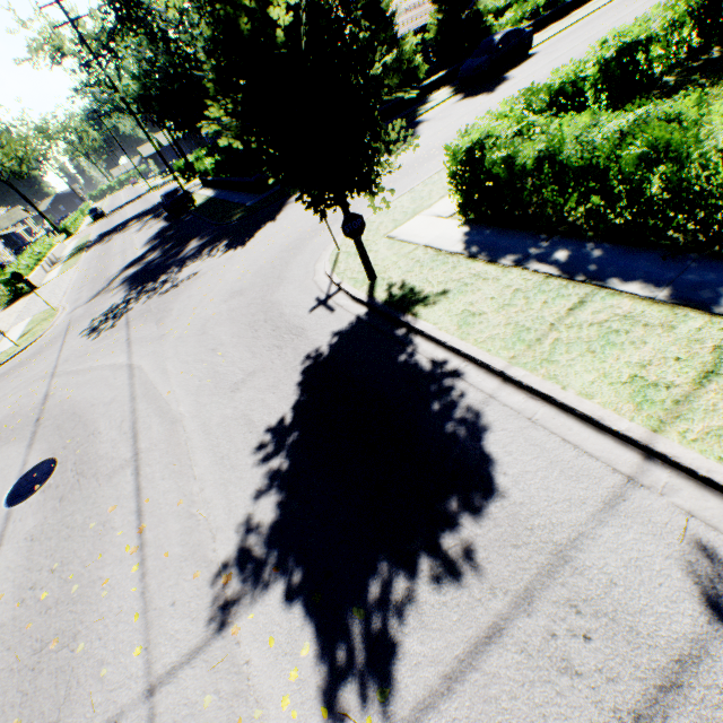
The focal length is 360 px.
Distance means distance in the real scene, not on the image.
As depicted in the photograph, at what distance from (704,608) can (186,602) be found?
503 centimetres

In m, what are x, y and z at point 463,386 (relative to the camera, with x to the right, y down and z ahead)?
(1.46, 0.36, 5.15)

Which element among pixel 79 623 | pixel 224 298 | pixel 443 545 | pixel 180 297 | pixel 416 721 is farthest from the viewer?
pixel 180 297

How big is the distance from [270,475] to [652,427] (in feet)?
15.4

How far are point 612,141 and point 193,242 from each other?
60.5 ft

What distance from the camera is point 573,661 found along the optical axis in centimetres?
278

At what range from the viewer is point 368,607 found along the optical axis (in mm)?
3564

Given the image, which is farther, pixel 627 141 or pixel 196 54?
pixel 196 54

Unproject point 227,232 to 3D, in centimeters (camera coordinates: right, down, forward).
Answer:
(-647, -625, 1747)

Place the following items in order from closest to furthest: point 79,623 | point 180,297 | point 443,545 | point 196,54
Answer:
point 443,545 < point 79,623 < point 180,297 < point 196,54

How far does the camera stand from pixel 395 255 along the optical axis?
8.68m

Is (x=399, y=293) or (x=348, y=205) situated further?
(x=399, y=293)

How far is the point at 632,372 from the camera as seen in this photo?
4211 mm

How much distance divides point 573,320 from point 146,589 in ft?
22.2

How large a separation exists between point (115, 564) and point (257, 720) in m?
3.20

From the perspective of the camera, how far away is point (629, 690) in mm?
2572

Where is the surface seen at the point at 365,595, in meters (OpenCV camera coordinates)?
(0.04, 2.37, 3.65)

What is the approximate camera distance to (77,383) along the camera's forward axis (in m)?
10.6

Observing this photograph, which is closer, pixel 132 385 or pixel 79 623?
pixel 79 623

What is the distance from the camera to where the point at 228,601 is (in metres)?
4.13

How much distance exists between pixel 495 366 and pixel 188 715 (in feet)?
16.7

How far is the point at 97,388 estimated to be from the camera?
9844 mm

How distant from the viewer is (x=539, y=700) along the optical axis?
270 cm
